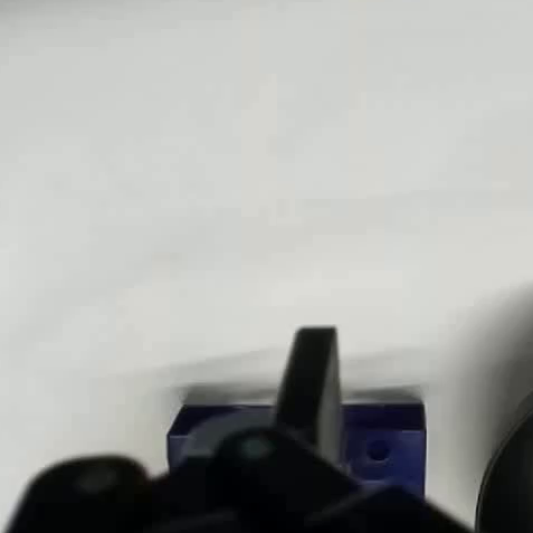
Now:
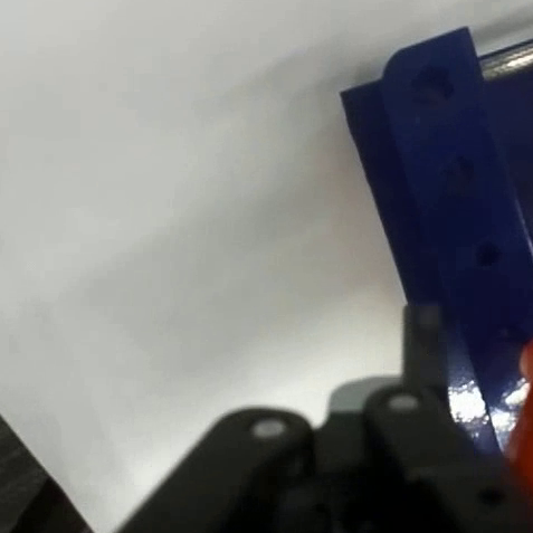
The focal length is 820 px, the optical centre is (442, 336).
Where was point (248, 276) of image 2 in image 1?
hidden
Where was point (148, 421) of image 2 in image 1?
out of view
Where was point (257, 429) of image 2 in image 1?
on the gripper
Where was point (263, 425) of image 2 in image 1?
on the gripper
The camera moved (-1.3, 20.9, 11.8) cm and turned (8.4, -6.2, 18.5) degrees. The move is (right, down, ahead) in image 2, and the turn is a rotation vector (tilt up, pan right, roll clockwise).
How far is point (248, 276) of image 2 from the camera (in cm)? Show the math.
Match in image 1: hidden, so can't triangulate
Depth: about 26.7 cm
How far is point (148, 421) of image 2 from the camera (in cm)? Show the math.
Match in image 1: out of view, so can't triangulate
Depth: about 27.1 cm
